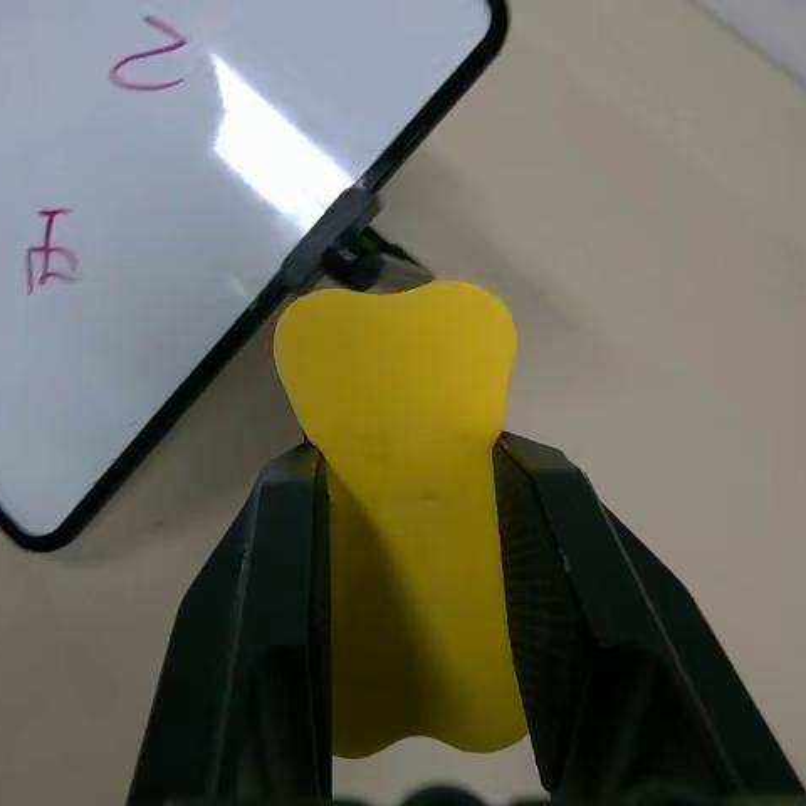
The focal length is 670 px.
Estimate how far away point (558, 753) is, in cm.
6.9
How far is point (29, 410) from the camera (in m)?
0.197
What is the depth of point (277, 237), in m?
0.185
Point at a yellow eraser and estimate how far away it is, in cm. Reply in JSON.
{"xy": [403, 469], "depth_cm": 9.4}
